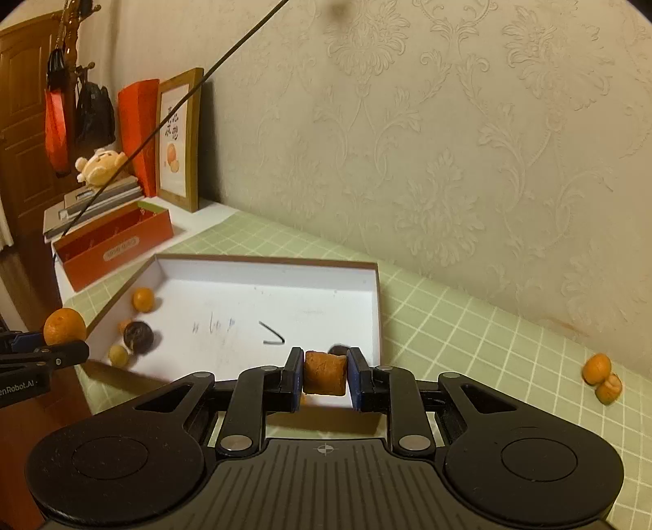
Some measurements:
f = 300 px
Input: Between the surface at (364, 339) and the surface at (290, 297), which is nearer the lens?
[A] the surface at (364, 339)
[B] the surface at (290, 297)
Output: [A] the surface at (364, 339)
Input: Between the surface at (193, 268) and the surface at (519, 284), which is nearer the lens?
[A] the surface at (193, 268)
[B] the surface at (519, 284)
Output: [B] the surface at (519, 284)
Input: Between the surface at (422, 99) and the surface at (370, 202), which is nearer the lens?
[A] the surface at (370, 202)
[B] the surface at (422, 99)
Output: [B] the surface at (422, 99)
Input: Find the distance between the surface at (519, 284) and the surface at (370, 202).
[A] 38.5 centimeters
[B] 58.3 centimeters
[C] 25.4 centimeters
Output: [C] 25.4 centimeters
Input: How much distance separates the camera from the surface at (520, 224)?
[A] 32.2 centimeters
[B] 19.2 centimeters
Output: [A] 32.2 centimeters
Input: Quick check: how far is the surface at (364, 339) from the surface at (422, 99)?
[A] 45.1 centimeters
[B] 31.0 centimeters
Output: [B] 31.0 centimeters
Input: Judging from the image, how far is the surface at (193, 268) from the surface at (290, 297)?
[A] 15.1 centimeters
[B] 92.3 centimeters
[C] 27.6 centimeters
[D] 50.5 centimeters
Output: [A] 15.1 centimeters
